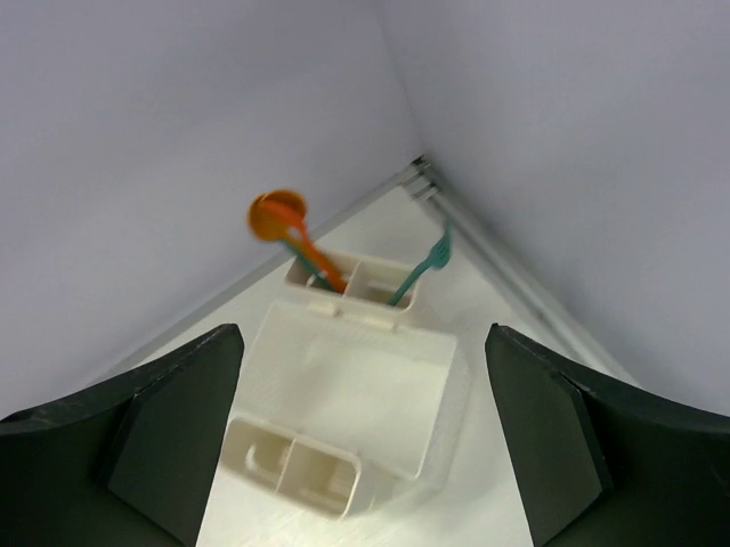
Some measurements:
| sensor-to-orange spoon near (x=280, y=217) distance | 0.398 meters. |
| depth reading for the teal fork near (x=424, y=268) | 0.375 meters. |
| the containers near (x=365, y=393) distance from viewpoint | 0.489 meters. |
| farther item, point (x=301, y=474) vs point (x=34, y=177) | Point (x=34, y=177). |
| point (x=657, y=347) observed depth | 0.386 meters. |
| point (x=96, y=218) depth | 0.500 meters. |
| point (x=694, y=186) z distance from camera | 0.246 meters. |
